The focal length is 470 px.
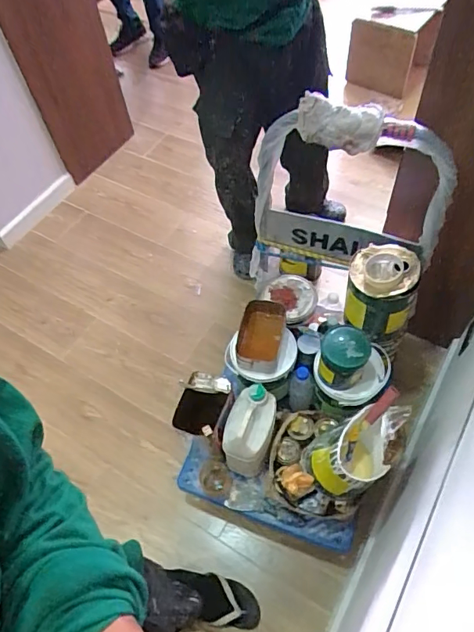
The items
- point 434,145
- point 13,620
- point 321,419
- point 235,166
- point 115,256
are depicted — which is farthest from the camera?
point 115,256

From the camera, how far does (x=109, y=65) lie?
2012mm

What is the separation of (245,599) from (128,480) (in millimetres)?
461

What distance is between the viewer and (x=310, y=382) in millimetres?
1213

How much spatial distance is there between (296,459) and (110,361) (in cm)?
76.2

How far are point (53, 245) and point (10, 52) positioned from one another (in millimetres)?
691

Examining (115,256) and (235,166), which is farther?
(115,256)

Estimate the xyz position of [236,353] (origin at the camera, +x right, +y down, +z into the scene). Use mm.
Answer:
(-1, 92, 1150)

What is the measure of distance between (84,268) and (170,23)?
37.19 inches

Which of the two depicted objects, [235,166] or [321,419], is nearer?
[321,419]

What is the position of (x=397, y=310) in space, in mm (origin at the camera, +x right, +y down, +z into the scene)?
(367, -13, 1077)

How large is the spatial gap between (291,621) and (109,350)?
98.4 cm

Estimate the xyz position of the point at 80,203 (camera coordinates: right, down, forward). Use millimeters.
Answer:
(-668, -480, 2021)

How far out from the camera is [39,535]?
0.328 metres

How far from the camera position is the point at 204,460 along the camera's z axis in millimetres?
1242

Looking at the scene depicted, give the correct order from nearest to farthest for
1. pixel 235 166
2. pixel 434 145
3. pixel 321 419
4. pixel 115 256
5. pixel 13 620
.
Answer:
1. pixel 13 620
2. pixel 434 145
3. pixel 321 419
4. pixel 235 166
5. pixel 115 256

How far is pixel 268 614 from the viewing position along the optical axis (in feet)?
3.904

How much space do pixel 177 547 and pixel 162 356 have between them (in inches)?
23.44

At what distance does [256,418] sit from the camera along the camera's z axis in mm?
1107

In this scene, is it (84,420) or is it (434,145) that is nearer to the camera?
(434,145)

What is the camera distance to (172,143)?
2207 mm

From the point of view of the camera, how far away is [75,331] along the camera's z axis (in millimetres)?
1722

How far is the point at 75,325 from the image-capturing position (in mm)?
1733
